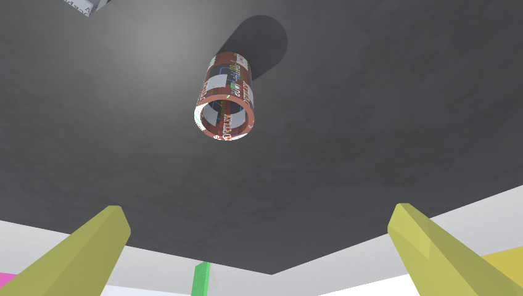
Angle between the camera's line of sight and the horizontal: 43°
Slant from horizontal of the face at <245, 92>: 88°
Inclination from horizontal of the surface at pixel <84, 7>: 0°
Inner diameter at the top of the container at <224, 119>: 38 mm
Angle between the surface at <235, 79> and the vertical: 2°
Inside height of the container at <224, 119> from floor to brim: 71 mm
